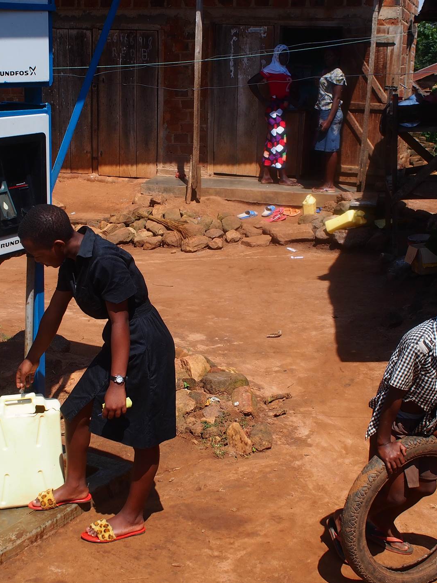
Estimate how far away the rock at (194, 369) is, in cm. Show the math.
Edge pixels: (180, 357), (200, 379)
Real span ~ 21.3 cm
Span in the image = sqrt((200 - 180)**2 + (379 - 357)**2) = 30 px
Focal length ~ 780 px
Distance = focal length * real span / span in the image = 780 * 21.3 / 30 = 553.8 cm
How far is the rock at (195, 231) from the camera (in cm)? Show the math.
Edge pixels: (184, 231), (205, 228)
Real span ~ 27.0 cm
Span in the image = sqrt((205 - 184)**2 + (231 - 228)**2) = 21 px
Distance = focal length * real span / span in the image = 780 * 27.0 / 21 = 1002.9 cm
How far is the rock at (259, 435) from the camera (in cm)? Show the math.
Edge pixels: (261, 422), (261, 451)
Real span ~ 17.2 cm
Span in the image = 451 - 422 = 29 px
Distance = focal length * real span / span in the image = 780 * 17.2 / 29 = 462.6 cm
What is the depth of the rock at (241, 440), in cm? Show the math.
Edge pixels: (230, 424), (249, 454)
Real span ~ 21.1 cm
Span in the image = sqrt((249 - 230)**2 + (454 - 424)**2) = 36 px
Distance = focal length * real span / span in the image = 780 * 21.1 / 36 = 457.2 cm
